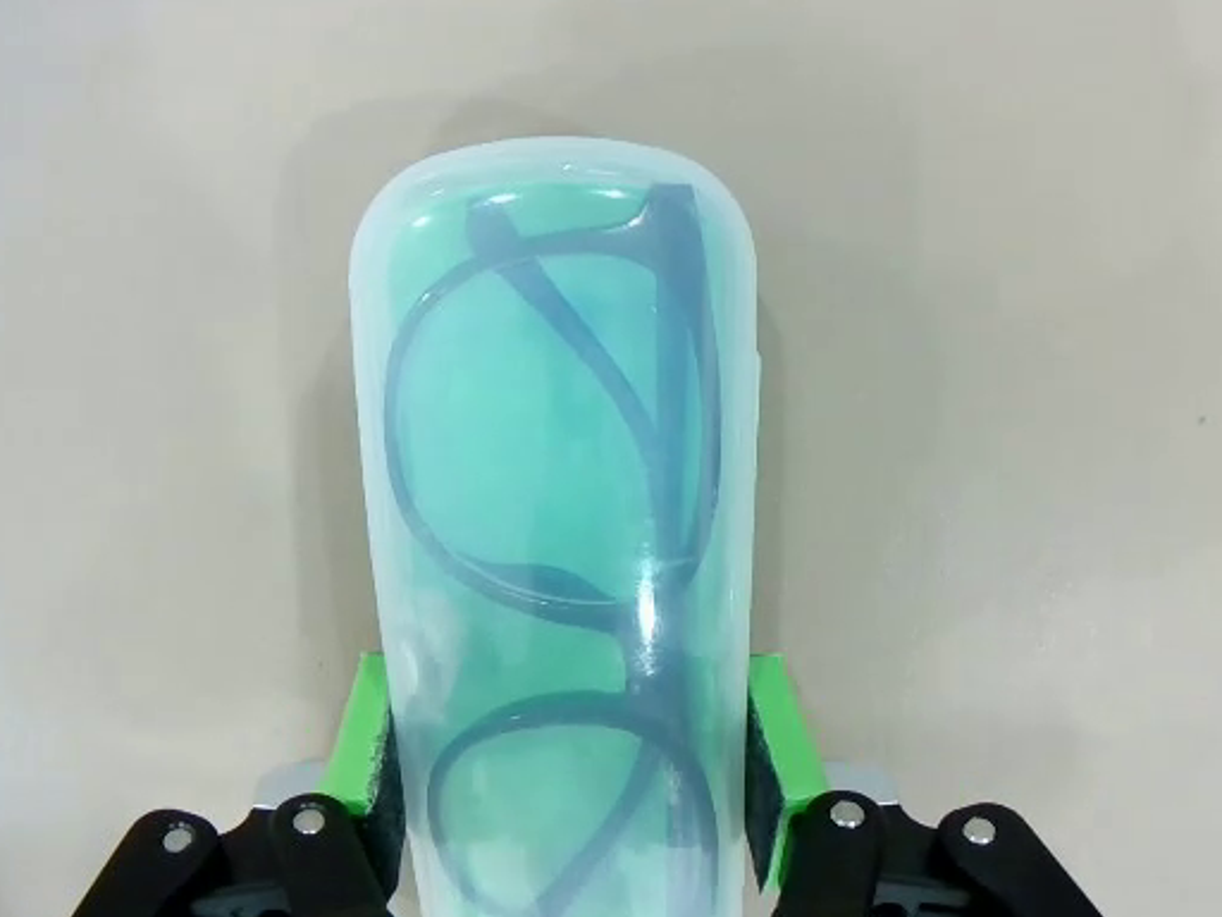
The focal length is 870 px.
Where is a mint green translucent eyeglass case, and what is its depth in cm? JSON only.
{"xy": [554, 285], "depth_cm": 11.2}
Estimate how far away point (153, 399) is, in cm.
14.4
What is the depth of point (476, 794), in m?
0.119
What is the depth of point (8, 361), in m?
0.139
